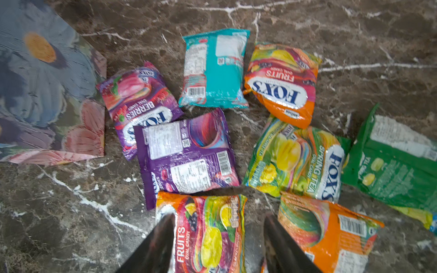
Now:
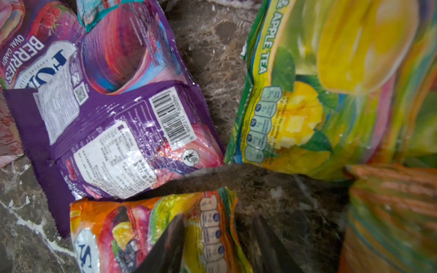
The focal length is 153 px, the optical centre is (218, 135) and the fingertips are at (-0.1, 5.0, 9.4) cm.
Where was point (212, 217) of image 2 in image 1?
[235, 204]
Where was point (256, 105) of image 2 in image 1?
[256, 166]
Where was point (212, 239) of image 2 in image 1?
[235, 213]
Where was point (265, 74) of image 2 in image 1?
[261, 156]
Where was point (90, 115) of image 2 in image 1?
[188, 153]
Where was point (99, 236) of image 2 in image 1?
[177, 208]
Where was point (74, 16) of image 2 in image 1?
[173, 97]
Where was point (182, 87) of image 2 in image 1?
[228, 151]
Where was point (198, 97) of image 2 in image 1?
[232, 155]
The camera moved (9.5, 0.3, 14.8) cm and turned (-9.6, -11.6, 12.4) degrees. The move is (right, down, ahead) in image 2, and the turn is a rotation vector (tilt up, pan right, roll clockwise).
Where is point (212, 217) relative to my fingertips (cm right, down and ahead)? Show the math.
Match in image 1: (235, 204)
Lens distortion: small
With the camera's turn undone = (235, 204) rotated by (9.6, 11.6, -12.4) degrees = (277, 169)
Shift in x = 277 - 212 = 65 px
Pixels from centre = 277 - 218 = 59 px
Depth = (focal length · move right - pixels from centre · move ahead) / shift = (153 · 9.5 - 59 · 14.8) / 65 = (1453.5 - 873.2) / 65 = 580.3 / 65 = 8.9 cm
Right of the camera ≈ -0.4 cm
Down from the camera ≈ 4.5 cm
Offset = (right, down, depth) - fingertips = (-0.4, 4.5, 8.9) - (-0.1, 5.0, 9.4) = (-0.3, -0.5, -0.5) cm
Is that point where the fingertips would close? yes
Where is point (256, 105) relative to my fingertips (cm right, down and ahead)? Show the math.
Match in image 1: (256, 166)
Lens distortion: small
With the camera's turn undone = (256, 166) rotated by (9.6, 11.6, -12.4) degrees = (294, 129)
Shift in x = 294 - 256 = 38 px
Pixels from centre = 294 - 218 = 76 px
Depth = (focal length · move right - pixels from centre · move ahead) / shift = (153 · 9.5 - 76 · 14.8) / 38 = (1453.5 - 1124.8) / 38 = 328.7 / 38 = 8.7 cm
Right of the camera = (x - centre x) · depth / focal length = (256 - 218) · 8.7 / 153 = 2.2 cm
Down from the camera = (y - centre y) · depth / focal length = (105 - 135) · 8.7 / 153 = -1.7 cm
Offset = (right, down, depth) - fingertips = (2.2, -1.7, 8.7) - (-0.1, 5.0, 9.4) = (2.3, -6.7, -0.7) cm
Is that point where the fingertips would close? no
